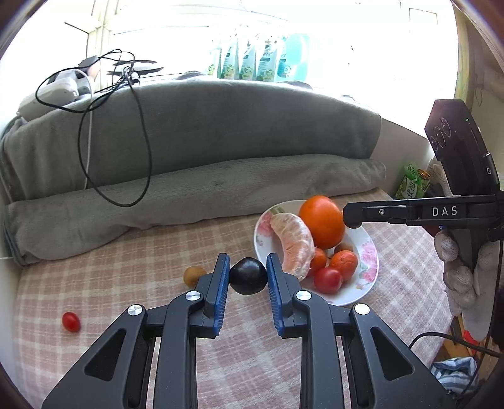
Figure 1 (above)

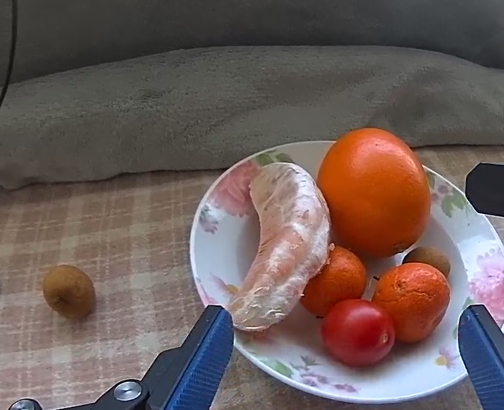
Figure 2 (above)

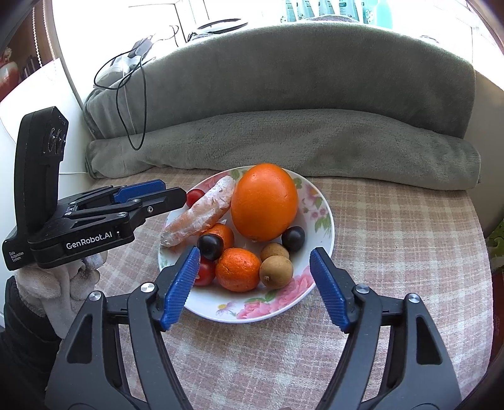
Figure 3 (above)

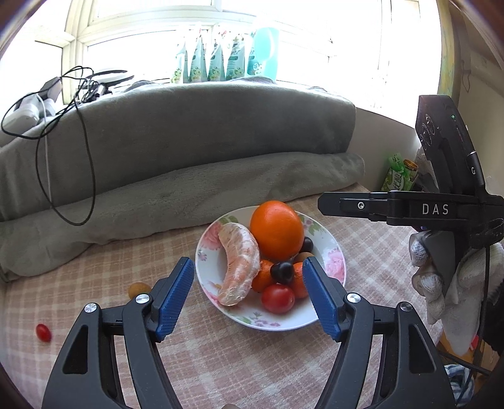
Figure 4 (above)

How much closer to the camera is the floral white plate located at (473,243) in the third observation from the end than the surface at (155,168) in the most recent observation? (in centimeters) 4.5
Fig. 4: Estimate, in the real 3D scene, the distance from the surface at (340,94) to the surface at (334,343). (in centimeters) 166.8
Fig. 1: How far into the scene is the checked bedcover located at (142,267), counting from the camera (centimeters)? 21.3
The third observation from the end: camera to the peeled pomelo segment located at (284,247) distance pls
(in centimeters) 16.6
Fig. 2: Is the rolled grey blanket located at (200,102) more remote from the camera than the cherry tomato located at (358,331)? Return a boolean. true
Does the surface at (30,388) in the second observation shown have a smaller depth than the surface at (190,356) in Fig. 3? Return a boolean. false
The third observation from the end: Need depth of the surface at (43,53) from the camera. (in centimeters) 24.5
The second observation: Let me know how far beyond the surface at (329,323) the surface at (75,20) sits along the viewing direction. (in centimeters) 7.2
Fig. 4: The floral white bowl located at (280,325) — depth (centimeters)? 15.3
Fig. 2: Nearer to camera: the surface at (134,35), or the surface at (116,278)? surface at (116,278)
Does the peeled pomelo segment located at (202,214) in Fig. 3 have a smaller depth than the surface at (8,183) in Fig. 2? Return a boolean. true
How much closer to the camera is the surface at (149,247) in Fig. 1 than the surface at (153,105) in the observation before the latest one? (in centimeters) 5.2
